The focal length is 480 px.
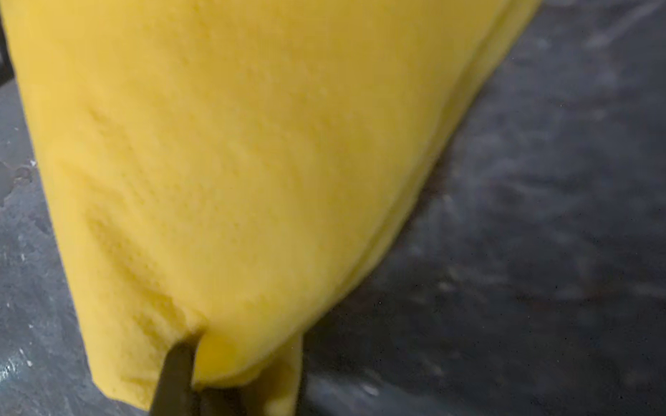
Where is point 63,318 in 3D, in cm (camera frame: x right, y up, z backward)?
(-7.9, -3.2, -13.5)

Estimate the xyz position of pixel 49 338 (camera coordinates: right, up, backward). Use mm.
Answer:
(-90, -40, -145)

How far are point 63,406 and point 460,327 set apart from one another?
0.458 ft

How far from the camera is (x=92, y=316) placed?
0.320 feet

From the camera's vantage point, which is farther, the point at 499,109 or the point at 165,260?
the point at 165,260

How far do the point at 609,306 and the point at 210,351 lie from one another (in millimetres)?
56

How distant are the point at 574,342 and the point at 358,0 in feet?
0.14

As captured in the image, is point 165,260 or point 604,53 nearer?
point 604,53

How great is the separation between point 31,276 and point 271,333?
101mm

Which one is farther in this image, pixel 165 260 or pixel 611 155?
pixel 165 260

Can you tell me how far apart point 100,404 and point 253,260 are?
0.09m

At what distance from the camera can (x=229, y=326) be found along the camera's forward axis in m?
0.08

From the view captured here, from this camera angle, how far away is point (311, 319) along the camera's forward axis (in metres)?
0.08

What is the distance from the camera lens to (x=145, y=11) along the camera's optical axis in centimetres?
6.1

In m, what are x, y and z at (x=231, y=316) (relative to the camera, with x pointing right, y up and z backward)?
(-0.017, -0.017, -0.083)

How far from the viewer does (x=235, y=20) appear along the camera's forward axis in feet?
0.19

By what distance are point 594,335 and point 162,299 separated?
6.2 cm

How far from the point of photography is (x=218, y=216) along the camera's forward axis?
0.08m

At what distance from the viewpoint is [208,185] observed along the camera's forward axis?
0.07 metres

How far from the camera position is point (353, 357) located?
85mm

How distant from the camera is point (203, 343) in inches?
3.43
